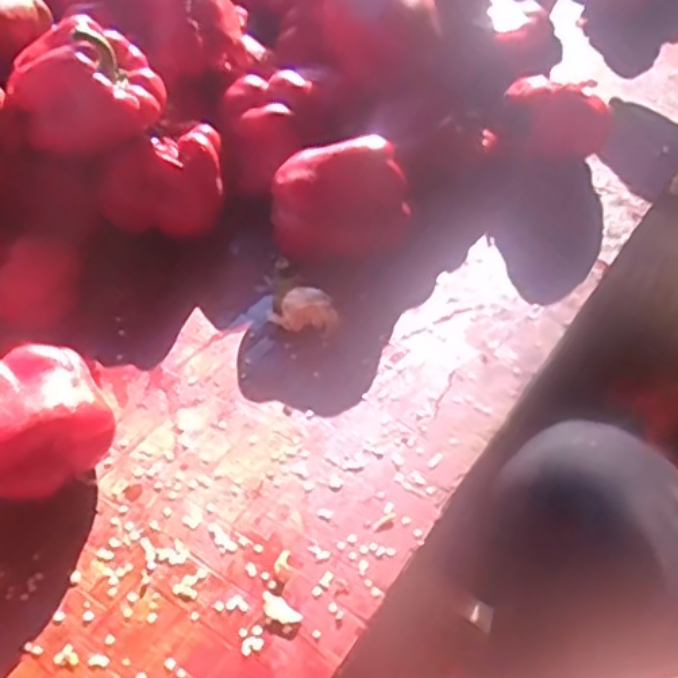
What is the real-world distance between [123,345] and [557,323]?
0.333m

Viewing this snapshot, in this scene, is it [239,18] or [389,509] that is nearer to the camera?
[389,509]

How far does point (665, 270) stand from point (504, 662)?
48.4 cm

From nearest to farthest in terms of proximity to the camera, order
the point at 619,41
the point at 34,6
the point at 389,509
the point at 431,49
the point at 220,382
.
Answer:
the point at 389,509
the point at 220,382
the point at 34,6
the point at 431,49
the point at 619,41

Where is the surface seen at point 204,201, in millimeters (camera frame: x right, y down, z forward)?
(-108, -110, 628)

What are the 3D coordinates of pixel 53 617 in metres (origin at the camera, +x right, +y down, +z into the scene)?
(-0.161, 0.157, 0.441)

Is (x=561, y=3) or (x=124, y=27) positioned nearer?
(x=124, y=27)

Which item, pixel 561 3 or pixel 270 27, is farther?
pixel 561 3

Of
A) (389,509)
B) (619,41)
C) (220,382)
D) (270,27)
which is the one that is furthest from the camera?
(619,41)

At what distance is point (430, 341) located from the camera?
0.594 meters

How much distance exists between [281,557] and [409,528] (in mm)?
82

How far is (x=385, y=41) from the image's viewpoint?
26.81 inches

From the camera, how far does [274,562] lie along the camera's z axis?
46.8 centimetres

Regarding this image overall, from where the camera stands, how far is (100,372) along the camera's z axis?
1.813 ft

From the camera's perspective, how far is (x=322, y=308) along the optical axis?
58.2 cm

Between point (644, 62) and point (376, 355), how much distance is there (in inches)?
27.47

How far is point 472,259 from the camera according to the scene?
66.4 centimetres

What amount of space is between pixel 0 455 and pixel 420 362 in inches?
11.47

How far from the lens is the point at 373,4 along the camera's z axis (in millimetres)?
672

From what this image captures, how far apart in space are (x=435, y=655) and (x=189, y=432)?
0.215 metres

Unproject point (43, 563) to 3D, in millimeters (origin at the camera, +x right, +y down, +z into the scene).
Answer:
(-174, 132, 461)

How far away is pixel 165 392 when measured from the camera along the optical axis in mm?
552

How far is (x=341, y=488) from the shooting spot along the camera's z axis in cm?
50.6
